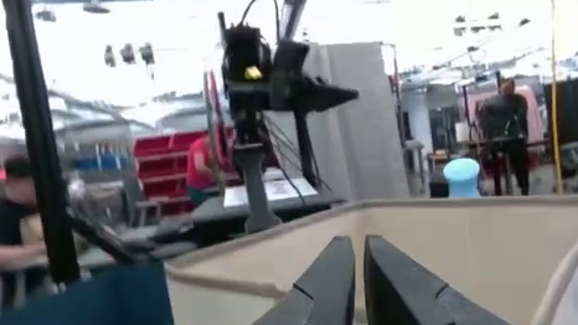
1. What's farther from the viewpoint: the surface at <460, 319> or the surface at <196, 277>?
The surface at <196, 277>
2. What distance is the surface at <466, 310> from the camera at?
~61 mm
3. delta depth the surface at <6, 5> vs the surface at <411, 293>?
~660 mm
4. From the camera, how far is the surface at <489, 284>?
~404 mm
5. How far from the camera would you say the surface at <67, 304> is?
~613 mm
